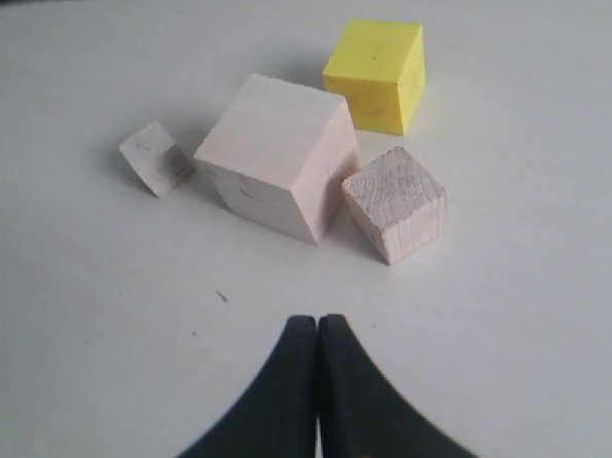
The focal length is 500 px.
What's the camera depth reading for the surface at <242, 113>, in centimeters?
around 35.2 centimetres
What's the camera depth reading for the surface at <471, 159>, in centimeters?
around 37.9 centimetres
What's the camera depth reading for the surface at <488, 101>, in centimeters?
around 40.0 centimetres
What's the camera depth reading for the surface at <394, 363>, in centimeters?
around 32.3 centimetres
